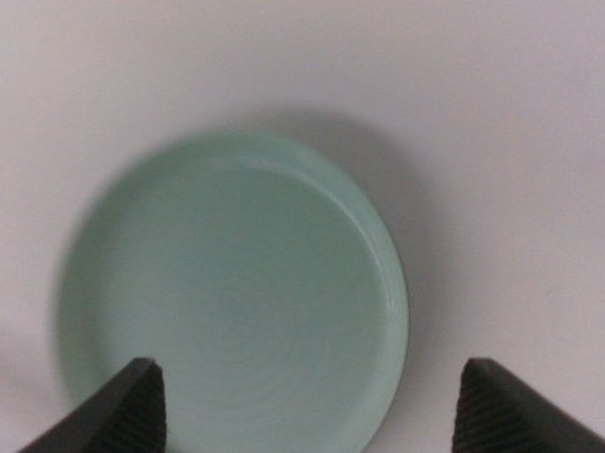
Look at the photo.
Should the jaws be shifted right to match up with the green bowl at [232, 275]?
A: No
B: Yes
A
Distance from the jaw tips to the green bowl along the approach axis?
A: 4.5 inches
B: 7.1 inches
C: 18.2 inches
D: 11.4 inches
B
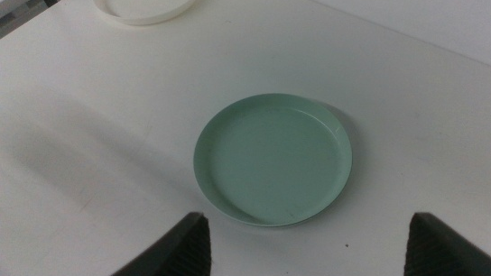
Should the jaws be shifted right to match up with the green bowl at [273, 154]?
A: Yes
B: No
B
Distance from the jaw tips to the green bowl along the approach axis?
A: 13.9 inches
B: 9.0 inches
A
